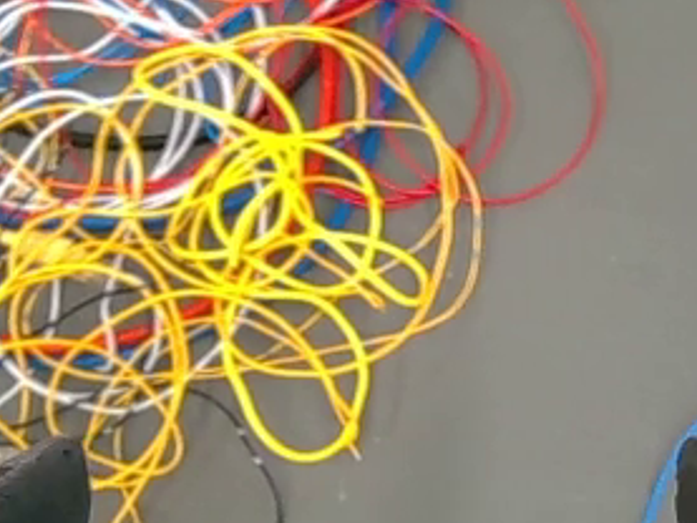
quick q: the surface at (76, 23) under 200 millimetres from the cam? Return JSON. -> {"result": false}
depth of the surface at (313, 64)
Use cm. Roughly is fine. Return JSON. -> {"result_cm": 42}
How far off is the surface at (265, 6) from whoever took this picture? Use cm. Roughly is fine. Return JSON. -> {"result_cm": 43}
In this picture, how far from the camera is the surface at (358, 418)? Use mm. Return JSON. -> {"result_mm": 378}
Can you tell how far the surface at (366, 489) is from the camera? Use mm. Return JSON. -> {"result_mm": 368}
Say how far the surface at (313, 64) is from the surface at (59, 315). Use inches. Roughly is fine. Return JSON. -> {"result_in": 6}
